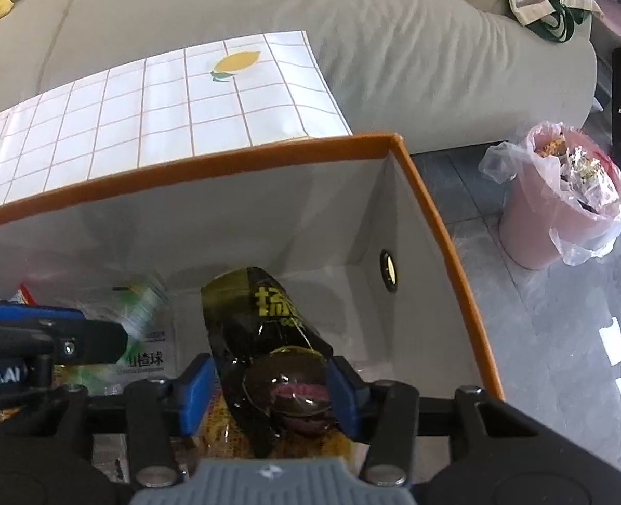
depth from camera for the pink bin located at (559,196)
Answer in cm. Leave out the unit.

52.0

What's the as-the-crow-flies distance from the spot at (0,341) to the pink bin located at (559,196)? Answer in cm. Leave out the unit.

66.0

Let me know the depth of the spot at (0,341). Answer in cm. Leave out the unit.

7.0

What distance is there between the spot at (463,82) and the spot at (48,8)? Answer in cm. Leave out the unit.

81.2

